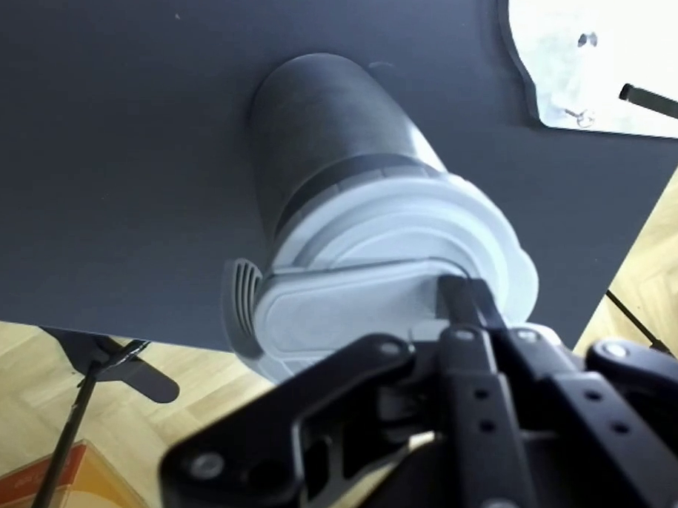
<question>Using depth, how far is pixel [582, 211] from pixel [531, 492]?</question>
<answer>16.5 inches</answer>
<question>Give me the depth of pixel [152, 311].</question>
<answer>17.0 inches</answer>
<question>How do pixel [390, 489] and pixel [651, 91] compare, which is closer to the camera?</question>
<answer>pixel [390, 489]</answer>
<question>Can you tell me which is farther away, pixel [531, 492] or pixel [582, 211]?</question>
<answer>pixel [582, 211]</answer>
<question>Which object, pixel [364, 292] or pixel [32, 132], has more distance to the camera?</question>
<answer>pixel [32, 132]</answer>
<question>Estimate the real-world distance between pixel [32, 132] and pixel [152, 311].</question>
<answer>6.0 inches</answer>
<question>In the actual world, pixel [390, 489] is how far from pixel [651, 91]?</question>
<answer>16.0 inches</answer>
